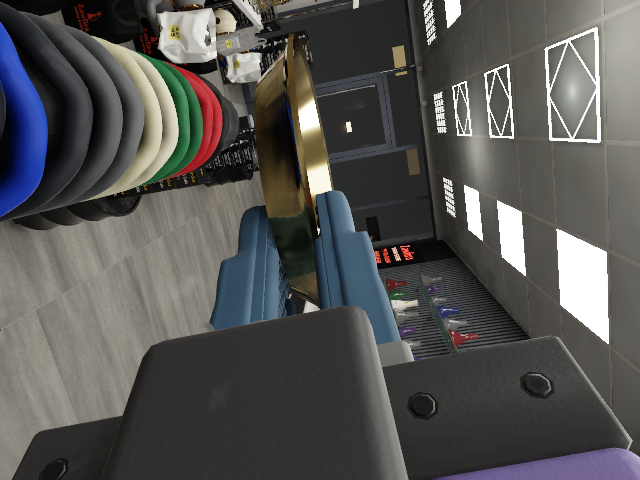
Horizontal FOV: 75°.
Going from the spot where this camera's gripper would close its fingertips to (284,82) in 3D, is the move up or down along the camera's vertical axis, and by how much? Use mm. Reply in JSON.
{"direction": "up", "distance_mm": 47}

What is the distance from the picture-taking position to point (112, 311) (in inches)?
99.10

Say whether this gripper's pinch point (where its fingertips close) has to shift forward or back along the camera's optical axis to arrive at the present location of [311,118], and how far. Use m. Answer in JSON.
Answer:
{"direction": "forward", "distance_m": 0.060}

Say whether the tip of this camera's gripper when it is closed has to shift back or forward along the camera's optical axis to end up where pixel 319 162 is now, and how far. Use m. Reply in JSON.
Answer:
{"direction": "forward", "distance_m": 0.074}

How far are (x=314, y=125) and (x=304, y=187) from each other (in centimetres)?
10.8

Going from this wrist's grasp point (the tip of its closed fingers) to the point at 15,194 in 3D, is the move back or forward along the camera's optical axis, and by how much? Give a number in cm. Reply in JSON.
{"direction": "forward", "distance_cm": 22.5}

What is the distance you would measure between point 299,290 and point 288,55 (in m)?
0.082

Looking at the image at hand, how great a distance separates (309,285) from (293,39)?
8.6cm

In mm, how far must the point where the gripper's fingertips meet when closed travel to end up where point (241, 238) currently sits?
29

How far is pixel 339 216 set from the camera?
0.133 m

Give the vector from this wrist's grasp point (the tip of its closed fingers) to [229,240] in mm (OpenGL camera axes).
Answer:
(-1049, -10, -4736)

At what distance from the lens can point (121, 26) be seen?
2528 millimetres

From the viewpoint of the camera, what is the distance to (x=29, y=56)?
15.47 inches

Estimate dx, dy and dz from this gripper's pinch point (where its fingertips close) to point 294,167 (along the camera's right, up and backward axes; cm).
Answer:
(0.0, 1.8, 3.1)

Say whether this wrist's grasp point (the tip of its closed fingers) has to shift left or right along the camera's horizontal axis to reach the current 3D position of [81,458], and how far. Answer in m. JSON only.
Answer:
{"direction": "left", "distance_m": 0.032}

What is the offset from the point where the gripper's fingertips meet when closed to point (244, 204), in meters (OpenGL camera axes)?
(-1.034, 0.486, -5.626)

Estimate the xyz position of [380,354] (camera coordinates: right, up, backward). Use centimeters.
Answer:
(1.2, -2.3, -8.5)

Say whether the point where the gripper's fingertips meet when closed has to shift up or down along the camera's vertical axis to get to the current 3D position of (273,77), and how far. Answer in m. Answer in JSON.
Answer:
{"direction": "up", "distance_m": 0.052}

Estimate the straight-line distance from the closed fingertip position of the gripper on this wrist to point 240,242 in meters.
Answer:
0.031

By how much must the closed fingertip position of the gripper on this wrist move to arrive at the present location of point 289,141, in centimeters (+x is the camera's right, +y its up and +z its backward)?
(-0.2, 2.6, 3.0)
